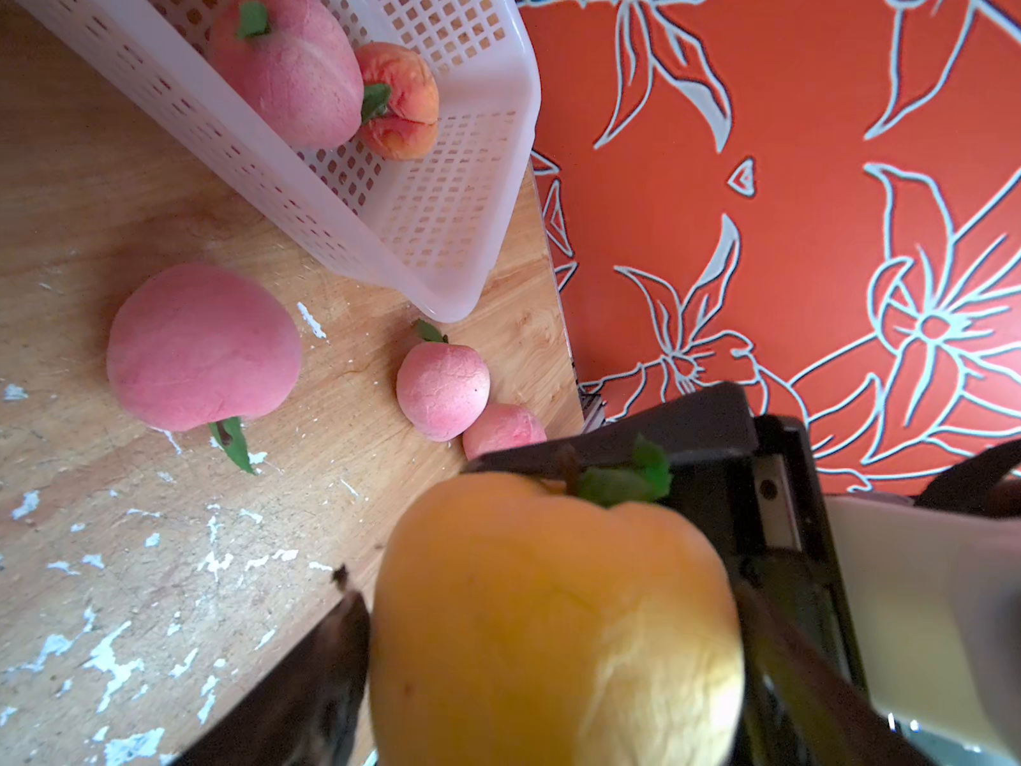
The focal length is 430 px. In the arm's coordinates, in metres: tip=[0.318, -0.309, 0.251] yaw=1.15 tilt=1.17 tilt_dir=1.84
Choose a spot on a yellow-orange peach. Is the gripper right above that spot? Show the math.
Yellow-orange peach: at (547, 617)
Going straight down, the gripper lands at: (117, 523)
Gap right in the picture ≈ -0.025 m, after correcting for the viewing angle (in raw pixels, the point is right of the landing spot)
Gap up in the picture ≈ 0.010 m, after correcting for the viewing angle (in raw pixels, the point is below the landing spot)
Picture right, in the arm's axes = (cos(yaw), sin(yaw)) = (cos(1.15), sin(1.15)) = (0.408, 0.913)
Picture up, in the arm's axes = (-sin(yaw), cos(yaw)) = (-0.913, 0.408)
Move = gap right × picture right + gap up × picture up = -0.025 × (0.408, 0.913) + 0.010 × (-0.913, 0.408) = (-0.019, -0.019) m
Goal = tip + move = (0.318, -0.309) + (-0.019, -0.019) = (0.299, -0.328) m
Length of the move = √((-0.019)² + (-0.019)²) = 0.027 m
Lined up (within 0.02 m)? 0.027 ≥ 0.02, so no
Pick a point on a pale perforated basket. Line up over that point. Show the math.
Pale perforated basket: at (433, 219)
Going straight down, the gripper lands at: (117, 523)
Gap right in the picture ≈ 0.137 m
Gap up in the picture ≈ 0.191 m
Picture right, in the arm's axes = (cos(yaw), sin(yaw)) = (cos(1.15), sin(1.15)) = (0.408, 0.913)
Picture up, in the arm's axes = (-sin(yaw), cos(yaw)) = (-0.913, 0.408)
Move = gap right × picture right + gap up × picture up = 0.137 × (0.408, 0.913) + 0.191 × (-0.913, 0.408) = (-0.118, 0.203) m
Goal = tip + move = (0.318, -0.309) + (-0.118, 0.203) = (0.200, -0.106) m
Length of the move = √((-0.118)² + 0.203²) = 0.235 m
Lined up to begin with (within 0.02 m)? 0.235 ≥ 0.02, so no
